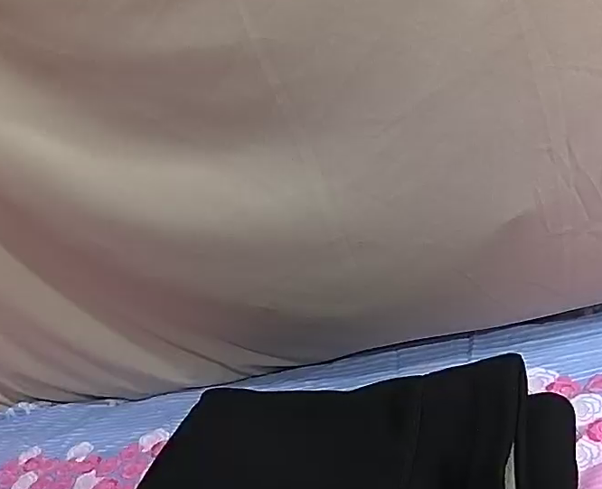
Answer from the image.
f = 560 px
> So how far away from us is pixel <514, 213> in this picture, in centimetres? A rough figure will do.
Approx. 39 centimetres.
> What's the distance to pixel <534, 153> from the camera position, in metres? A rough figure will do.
Approx. 0.37 metres.
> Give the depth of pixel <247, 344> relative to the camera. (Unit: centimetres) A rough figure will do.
Approx. 52 centimetres.
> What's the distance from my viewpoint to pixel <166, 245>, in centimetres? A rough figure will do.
Approx. 47 centimetres.
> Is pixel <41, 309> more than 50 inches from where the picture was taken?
Nope.
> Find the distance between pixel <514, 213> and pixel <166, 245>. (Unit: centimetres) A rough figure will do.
Approx. 28 centimetres.
